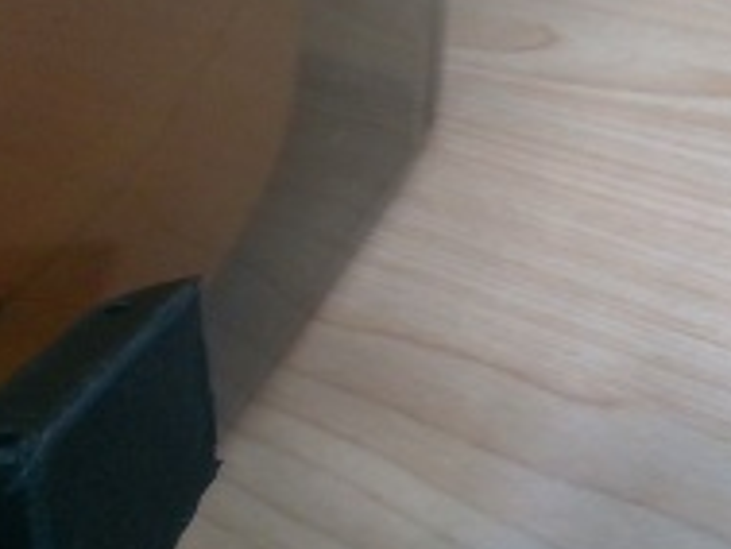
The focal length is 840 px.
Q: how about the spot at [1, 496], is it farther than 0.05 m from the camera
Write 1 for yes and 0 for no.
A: 1
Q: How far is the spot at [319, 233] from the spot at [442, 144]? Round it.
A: 0.04 m
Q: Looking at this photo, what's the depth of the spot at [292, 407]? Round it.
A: 0.15 m
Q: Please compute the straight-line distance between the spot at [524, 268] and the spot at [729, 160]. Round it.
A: 0.05 m
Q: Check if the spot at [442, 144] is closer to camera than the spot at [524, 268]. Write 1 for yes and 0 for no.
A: 0
